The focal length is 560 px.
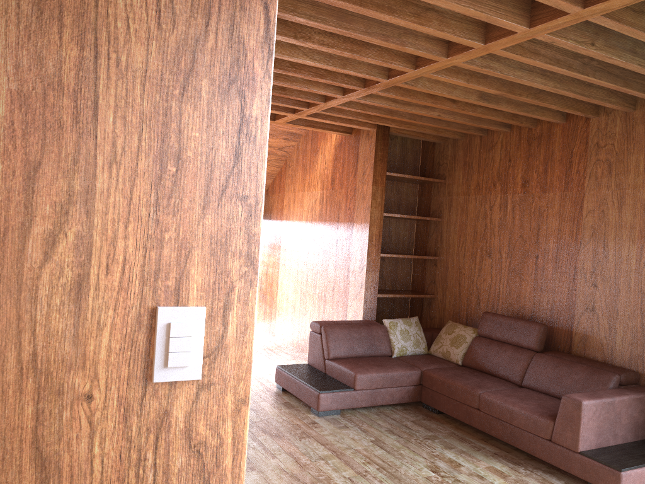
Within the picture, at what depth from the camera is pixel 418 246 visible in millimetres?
5805

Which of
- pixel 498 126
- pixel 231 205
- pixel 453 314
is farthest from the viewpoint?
pixel 453 314

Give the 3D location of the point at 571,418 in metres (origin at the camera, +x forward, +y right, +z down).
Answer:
(3.20, 1.38, 0.99)

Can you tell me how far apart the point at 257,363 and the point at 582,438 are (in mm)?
3118

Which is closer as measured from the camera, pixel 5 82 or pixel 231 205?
pixel 5 82

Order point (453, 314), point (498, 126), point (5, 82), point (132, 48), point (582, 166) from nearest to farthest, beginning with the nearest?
point (5, 82) < point (132, 48) < point (582, 166) < point (498, 126) < point (453, 314)

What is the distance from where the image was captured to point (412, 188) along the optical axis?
5.83m

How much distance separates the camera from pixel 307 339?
6.06 m

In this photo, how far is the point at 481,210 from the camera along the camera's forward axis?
5.03m

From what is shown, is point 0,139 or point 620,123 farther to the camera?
point 620,123

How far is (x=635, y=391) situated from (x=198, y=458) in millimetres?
3314

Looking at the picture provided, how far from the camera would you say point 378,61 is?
10.3ft

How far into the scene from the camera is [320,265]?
19.3 feet

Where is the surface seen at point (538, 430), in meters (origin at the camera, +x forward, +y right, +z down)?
(3.39, 1.26, 1.13)

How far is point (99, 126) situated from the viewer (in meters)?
0.87

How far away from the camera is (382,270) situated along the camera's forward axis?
569 centimetres

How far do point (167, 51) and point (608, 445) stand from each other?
3.38 meters

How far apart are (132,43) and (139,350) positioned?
0.49 metres

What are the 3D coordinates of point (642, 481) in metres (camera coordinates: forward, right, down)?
(3.01, 1.68, 1.27)

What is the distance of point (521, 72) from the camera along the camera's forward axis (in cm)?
327

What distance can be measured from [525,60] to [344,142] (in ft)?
9.13

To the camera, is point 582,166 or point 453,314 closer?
point 582,166

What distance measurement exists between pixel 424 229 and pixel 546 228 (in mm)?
1532
